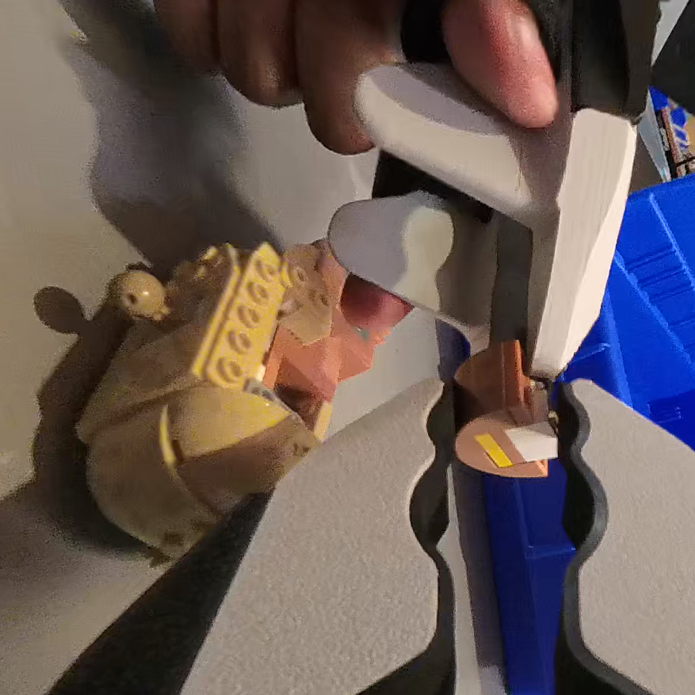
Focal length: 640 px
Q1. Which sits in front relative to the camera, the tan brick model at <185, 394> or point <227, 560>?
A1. Looks like point <227, 560>.

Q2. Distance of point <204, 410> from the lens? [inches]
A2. Its depth is about 5.2 inches.

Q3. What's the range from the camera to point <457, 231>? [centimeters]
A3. Roughly 18.4 centimeters from the viewpoint.

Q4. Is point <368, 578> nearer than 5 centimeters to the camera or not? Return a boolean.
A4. False

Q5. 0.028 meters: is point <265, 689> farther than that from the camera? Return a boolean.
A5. True

